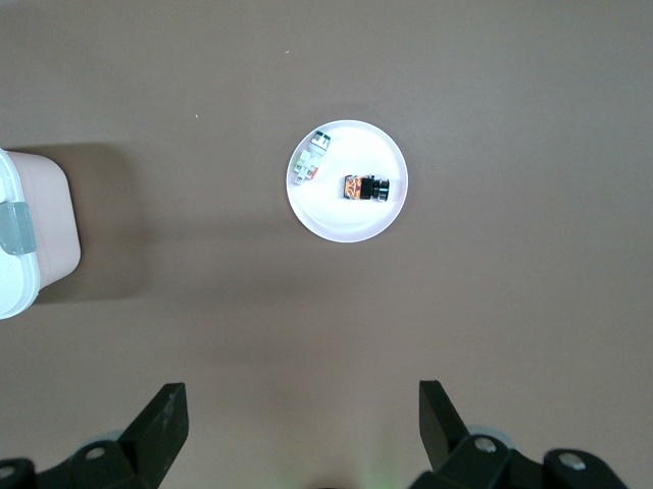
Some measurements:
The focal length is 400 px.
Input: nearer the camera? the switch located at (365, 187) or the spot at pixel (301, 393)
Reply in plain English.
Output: Looks like the switch located at (365, 187).
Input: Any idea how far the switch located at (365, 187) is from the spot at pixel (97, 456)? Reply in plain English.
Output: Around 51.7 cm, point to point.
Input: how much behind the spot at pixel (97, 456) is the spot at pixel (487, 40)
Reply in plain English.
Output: Around 46.8 cm deeper.
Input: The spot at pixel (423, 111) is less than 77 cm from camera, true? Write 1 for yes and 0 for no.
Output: 1
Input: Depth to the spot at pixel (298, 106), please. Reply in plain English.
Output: Somewhere near 59.7 cm.
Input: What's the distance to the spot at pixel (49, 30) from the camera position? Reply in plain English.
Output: It's roughly 58.7 cm from the lens.
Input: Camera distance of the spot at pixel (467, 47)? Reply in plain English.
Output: Maybe 57.2 cm.
